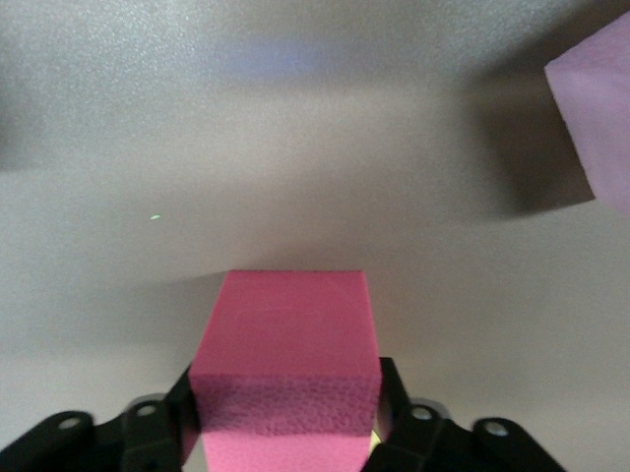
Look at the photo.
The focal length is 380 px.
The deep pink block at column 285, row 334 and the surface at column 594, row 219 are 14 centimeters apart.
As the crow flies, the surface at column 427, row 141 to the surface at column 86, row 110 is 13 centimeters.
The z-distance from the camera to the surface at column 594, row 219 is 16 centimeters.
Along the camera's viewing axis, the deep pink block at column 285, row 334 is 13 centimeters out.
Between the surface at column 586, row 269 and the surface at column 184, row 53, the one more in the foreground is the surface at column 184, row 53.
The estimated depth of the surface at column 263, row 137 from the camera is 14 centimeters.
